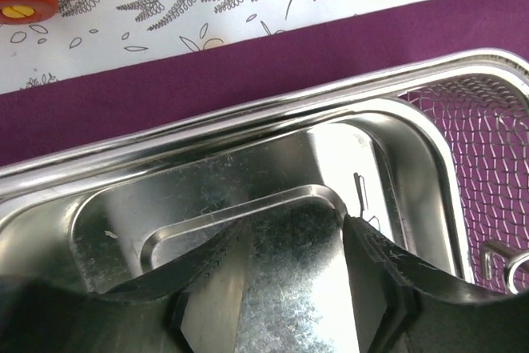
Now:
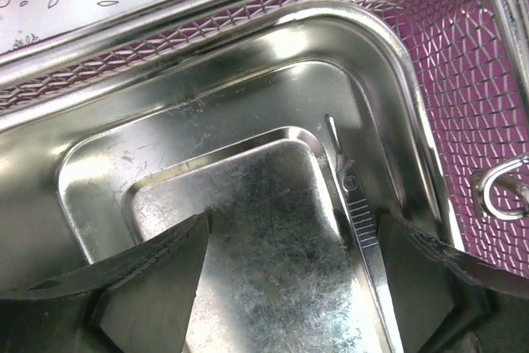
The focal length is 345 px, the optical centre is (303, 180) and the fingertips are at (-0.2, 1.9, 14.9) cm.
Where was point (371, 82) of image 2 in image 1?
[399, 149]
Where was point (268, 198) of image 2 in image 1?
[290, 250]
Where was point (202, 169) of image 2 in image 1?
[226, 220]
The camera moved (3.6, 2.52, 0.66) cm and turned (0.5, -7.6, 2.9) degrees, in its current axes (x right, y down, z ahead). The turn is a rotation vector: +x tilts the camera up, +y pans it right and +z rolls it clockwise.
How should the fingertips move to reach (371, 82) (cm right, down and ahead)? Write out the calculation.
Match in image 1: (399, 149)
Lens distortion: small
Without the rotation = (399, 149) rotated by (-0.5, 7.6, -2.9) degrees = (449, 144)
Shift in x = 449 - 371 = 78 px
Pixels from centre = 449 - 303 = 146 px
Depth = (focal length · move right - pixels from centre · move ahead) / shift = (345 · 3.6 - 146 · 0.66) / 78 = (1242 - 96.36) / 78 = 1145.64 / 78 = 14.7 cm
Right of the camera = (x - centre x) · depth / focal length = (371 - 303) · 14.7 / 345 = 2.9 cm
Down from the camera = (y - centre y) · depth / focal length = (82 - 180) · 14.7 / 345 = -4.2 cm
From the fingertips = (right, down, depth) - fingertips = (2.9, -4.2, 14.7) - (-0.2, 1.9, 14.9) = (3.1, -6.1, -0.2) cm
Is that point where the fingertips would close? no
